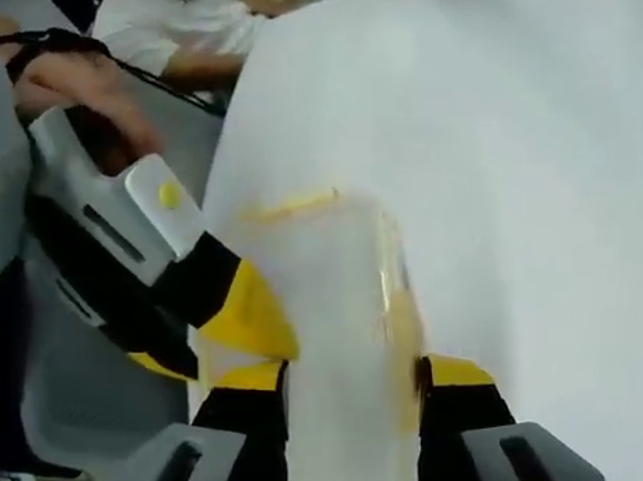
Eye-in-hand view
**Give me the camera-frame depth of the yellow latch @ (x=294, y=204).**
Approximately 25.6 cm.

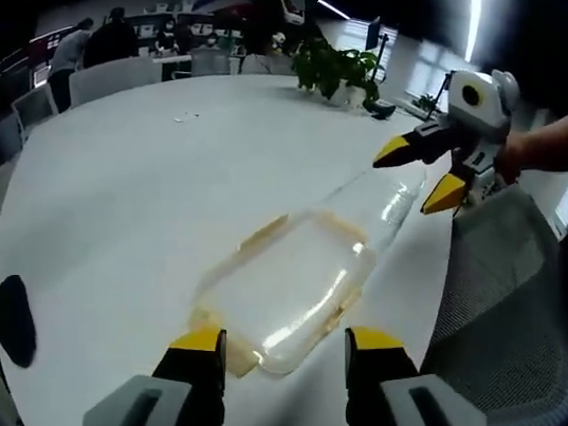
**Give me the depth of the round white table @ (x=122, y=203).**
Approximately 22.8 cm.

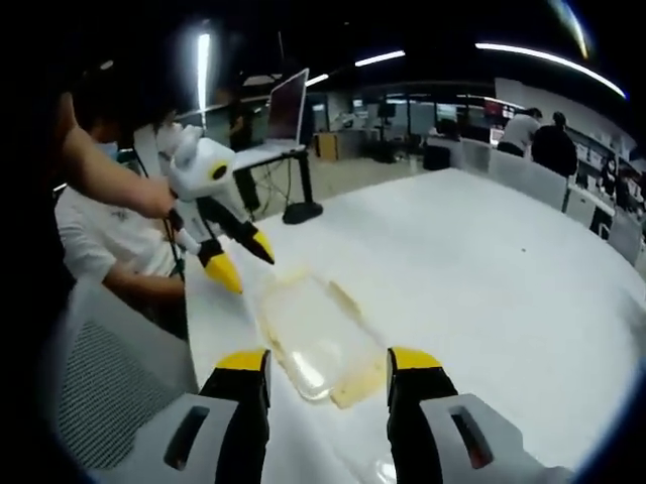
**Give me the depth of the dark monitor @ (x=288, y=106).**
Approximately 55.4 cm.

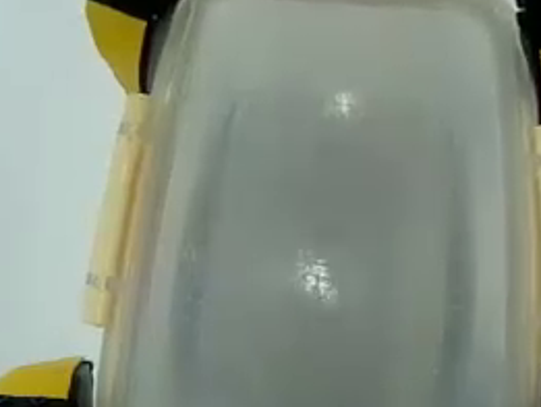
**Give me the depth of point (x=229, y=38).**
Approximately 13.9 cm.

